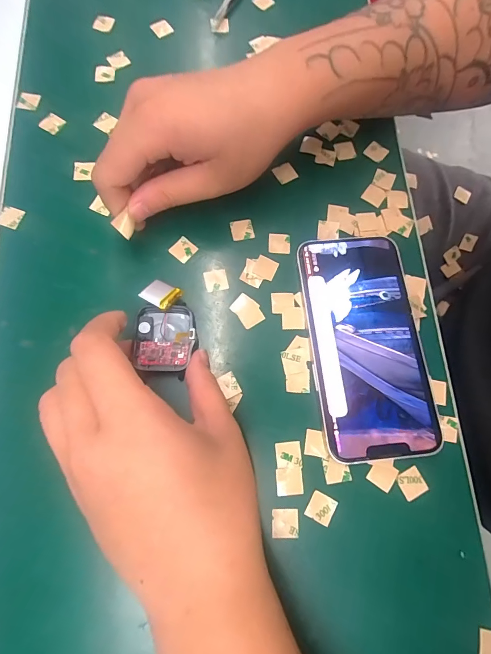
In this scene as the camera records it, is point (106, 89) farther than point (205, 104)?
Yes

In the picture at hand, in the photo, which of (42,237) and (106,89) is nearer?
(42,237)

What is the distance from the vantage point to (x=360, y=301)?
0.233 m

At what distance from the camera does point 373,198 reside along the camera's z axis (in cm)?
26.3

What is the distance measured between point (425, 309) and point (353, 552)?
158 mm

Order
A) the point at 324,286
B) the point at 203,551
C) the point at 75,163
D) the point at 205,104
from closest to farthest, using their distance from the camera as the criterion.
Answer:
the point at 203,551
the point at 205,104
the point at 324,286
the point at 75,163

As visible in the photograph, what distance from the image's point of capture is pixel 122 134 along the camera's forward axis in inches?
7.51

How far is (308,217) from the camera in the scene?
258mm

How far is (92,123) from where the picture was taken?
10.76 inches

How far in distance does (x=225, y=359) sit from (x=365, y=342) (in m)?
0.090

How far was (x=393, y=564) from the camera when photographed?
7.99 inches

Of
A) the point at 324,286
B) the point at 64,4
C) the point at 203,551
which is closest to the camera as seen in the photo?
the point at 203,551

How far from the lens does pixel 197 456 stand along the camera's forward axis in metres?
0.153

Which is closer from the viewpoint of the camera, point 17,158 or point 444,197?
point 17,158

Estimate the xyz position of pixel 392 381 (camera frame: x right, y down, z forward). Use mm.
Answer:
(91, 34, 219)

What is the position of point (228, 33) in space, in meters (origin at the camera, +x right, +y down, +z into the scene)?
(-0.015, -0.254, 0.304)

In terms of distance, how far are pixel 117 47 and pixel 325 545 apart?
40.1cm

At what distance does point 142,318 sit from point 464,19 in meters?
0.271

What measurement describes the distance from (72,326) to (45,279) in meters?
0.039

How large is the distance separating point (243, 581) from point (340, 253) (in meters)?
0.195

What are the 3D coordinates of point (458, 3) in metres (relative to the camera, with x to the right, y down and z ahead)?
(0.130, -0.197, 0.215)

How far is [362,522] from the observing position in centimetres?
20.5

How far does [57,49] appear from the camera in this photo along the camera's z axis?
29.2 centimetres
